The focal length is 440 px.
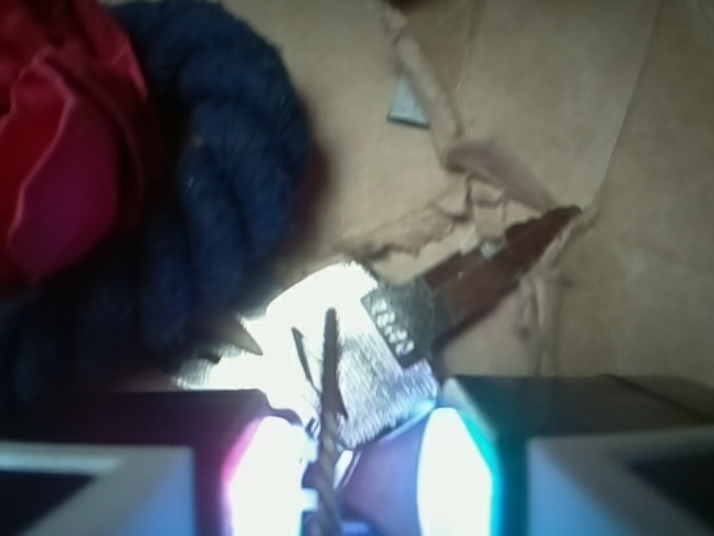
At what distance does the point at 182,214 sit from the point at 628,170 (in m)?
0.069

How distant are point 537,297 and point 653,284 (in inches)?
0.69

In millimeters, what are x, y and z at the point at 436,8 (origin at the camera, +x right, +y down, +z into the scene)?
(14, -46, 76)

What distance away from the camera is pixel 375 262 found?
0.236ft

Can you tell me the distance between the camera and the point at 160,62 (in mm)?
66

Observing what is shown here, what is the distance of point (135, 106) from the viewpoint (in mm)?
62

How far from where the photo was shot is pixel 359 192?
0.075 metres

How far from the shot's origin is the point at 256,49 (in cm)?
6.5

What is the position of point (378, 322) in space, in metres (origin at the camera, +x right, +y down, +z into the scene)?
(0.003, 0.009, 0.069)

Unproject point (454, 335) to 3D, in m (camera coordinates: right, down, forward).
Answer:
(0.015, 0.010, 0.067)

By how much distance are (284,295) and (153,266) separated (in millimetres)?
22

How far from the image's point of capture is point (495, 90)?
2.94 inches

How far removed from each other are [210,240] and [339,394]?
0.030m

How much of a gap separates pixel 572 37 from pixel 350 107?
41mm

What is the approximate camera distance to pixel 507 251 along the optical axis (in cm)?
6.9

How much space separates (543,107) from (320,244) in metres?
0.044

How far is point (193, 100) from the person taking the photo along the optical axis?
0.065 m

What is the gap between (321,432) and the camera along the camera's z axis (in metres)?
0.068
